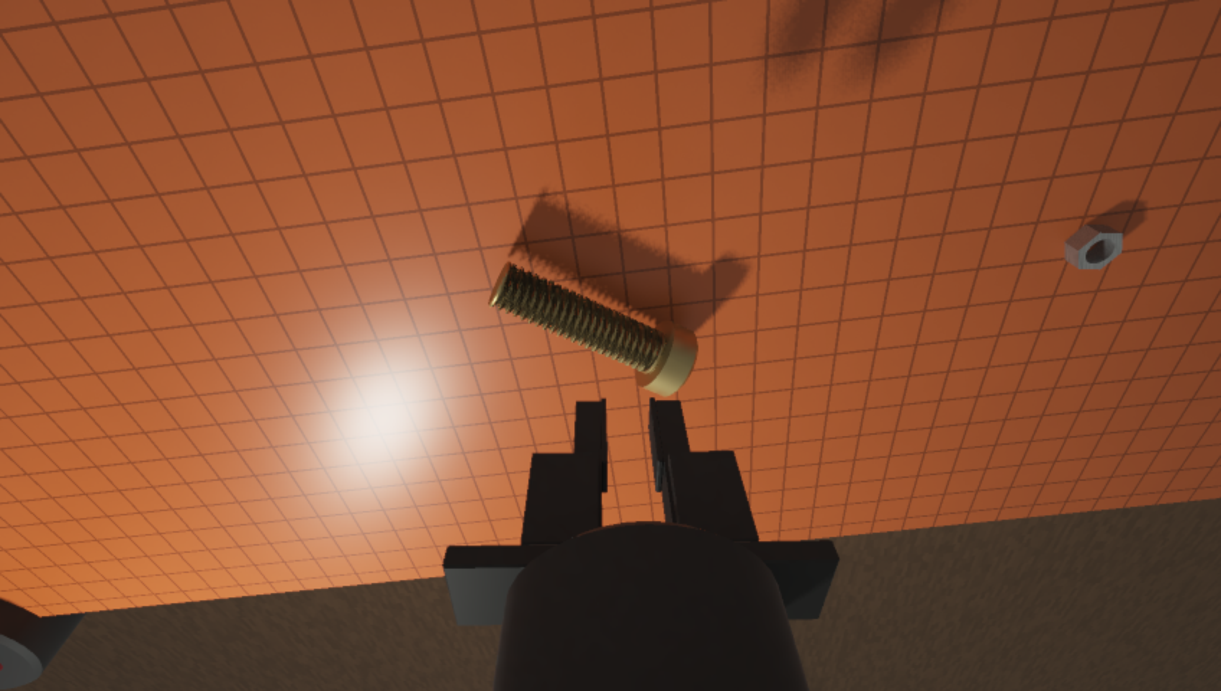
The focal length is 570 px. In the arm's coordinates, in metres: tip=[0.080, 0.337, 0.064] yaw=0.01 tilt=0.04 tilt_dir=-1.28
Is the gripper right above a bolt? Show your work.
Bolt: pixel (601, 328)
Spot straight below the gripper: (617, 299)
Error right in the image ≈ -0.008 m
Error up in the image ≈ 0.000 m
Image right, in the arm's axes = (cos(yaw), sin(yaw)) = (cos(0.01), sin(0.01)) = (1.000, 0.010)
Image up, in the arm's axes = (-sin(yaw), cos(yaw)) = (-0.010, 1.000)
Move = error right · image right + error up · image up = -0.008 · (1.000, 0.010) + 0.000 · (-0.010, 1.000) = (-0.008, 0.000) m
Goal = tip + move = (0.080, 0.337) + (-0.008, 0.000) = (0.072, 0.337) m
Distance to move = √((-0.008)² + 0.000²) = 0.008 m
Lined up (within 0.02 m)? 0.008 < 0.02, so yes
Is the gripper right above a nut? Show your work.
Nut: pixel (1099, 252)
Spot straight below the gripper: (617, 299)
Error right in the image ≈ 0.198 m
Error up in the image ≈ 0.023 m
Image right, in the arm's axes = (cos(yaw), sin(yaw)) = (cos(0.01), sin(0.01)) = (1.000, 0.010)
Image up, in the arm's axes = (-sin(yaw), cos(yaw)) = (-0.010, 1.000)
Move = error right · image right + error up · image up = 0.198 · (1.000, 0.010) + 0.023 · (-0.010, 1.000) = (0.198, 0.025) m
Goal = tip + move = (0.080, 0.337) + (0.198, 0.025) = (0.278, 0.362) m
Distance to move = √(0.198² + 0.025²) = 0.200 m
Lined up (within 0.02 m)? 0.200 ≥ 0.02, so no
